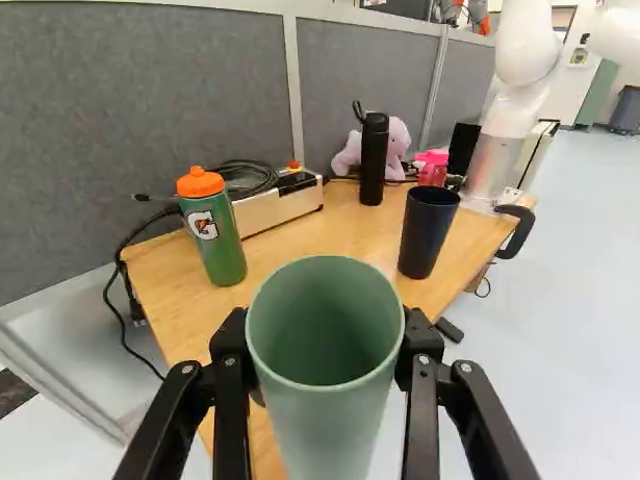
What depth does the camera see the table located at 330,226 at (millimeters)? Roughly is fine. -> The camera is separated from the table located at 330,226 by 665 millimeters.
Measure the partition located at 144,107 to the bottle located at 223,246, straight line. [millimeters] Roughly is fine. -> The Euclidean distance from the partition located at 144,107 to the bottle located at 223,246 measures 377 millimeters.
Compute the norm of the vector from the plush toy located at 402,149 to the table located at 330,226. [millimeters] Roughly is fine. -> Straight-line distance, the plush toy located at 402,149 to the table located at 330,226: 396 millimeters.
If I'm looking through this camera, how far away is the bottle located at 223,246 (millimeters)? Roughly is fine. -> The bottle located at 223,246 sits 430 millimeters from the camera.
Tell me the distance from the camera to the point at 261,339. [millimeters] Roughly is fine. -> The range from the camera to the point at 261,339 is 143 millimeters.
What's the camera's distance to the plush toy located at 402,149 (millimeters)? Roughly is fine. -> In this image, the depth of the plush toy located at 402,149 is roughly 830 millimeters.
Farther one, the partition located at 144,107 or the point at 134,357? -> Seen from the camera, of the partition located at 144,107 and the point at 134,357 the further one is the point at 134,357.
Please tell me the depth of the point at 91,11 as seen from the camera. [millimeters] Roughly is fine. -> From the lens, the point at 91,11 is about 443 millimeters away.
